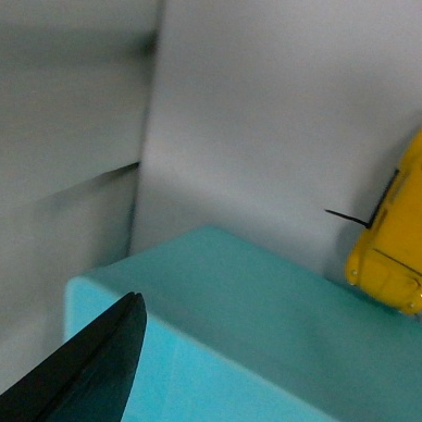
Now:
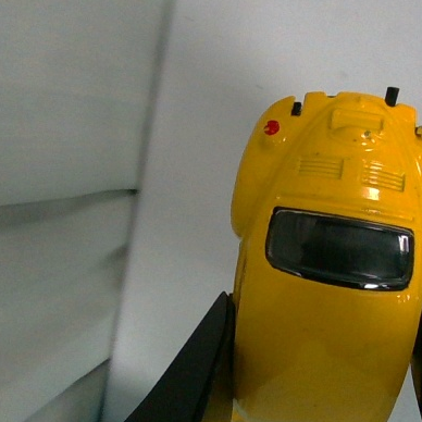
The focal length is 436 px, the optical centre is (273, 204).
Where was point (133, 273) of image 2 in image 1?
[165, 70]
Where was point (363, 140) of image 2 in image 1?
moved
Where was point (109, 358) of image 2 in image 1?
[142, 164]
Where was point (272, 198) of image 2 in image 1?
moved
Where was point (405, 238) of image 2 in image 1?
moved
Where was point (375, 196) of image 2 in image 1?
moved
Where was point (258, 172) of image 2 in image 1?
moved
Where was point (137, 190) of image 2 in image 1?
out of view
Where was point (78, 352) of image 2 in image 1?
[108, 141]
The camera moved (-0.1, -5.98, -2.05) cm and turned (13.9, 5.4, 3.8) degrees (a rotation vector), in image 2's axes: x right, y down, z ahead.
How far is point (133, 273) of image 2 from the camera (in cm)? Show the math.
Same point in image 1: (165, 70)
Lens distortion: small
Without the rotation = (165, 70) rotated by (-13.9, -5.4, -3.8) degrees = (120, 186)
Parallax in y = 186 - 273 = -87 px
Pixels from centre = 186 - 204 = -18 px
Depth = (focal length * move down - pixels from centre * move ahead) / parallax = (436 * (-5.98) - (-18) * (-2.05)) / (-87) = (-2607.28 - 36.9) / (-87) = -2644.18 / (-87) = 30.4 cm
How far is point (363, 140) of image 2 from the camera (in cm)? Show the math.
Same point in image 1: it moved, so can't triangulate
Estimated depth ≈ 8.1 cm
